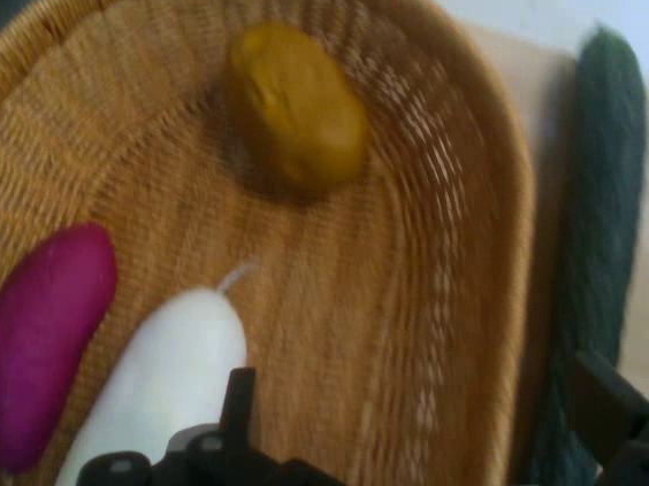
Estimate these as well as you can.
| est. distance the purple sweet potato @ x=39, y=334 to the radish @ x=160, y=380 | 6.1 centimetres |
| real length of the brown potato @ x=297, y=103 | 9.1 centimetres |
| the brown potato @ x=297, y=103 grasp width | 5.9 centimetres |
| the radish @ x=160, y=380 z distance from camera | 28.8 centimetres |
